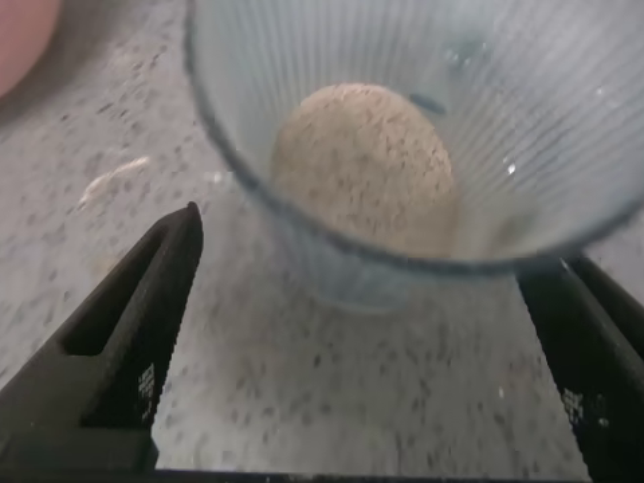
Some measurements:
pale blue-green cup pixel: 431,134
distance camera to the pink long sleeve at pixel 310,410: not in frame
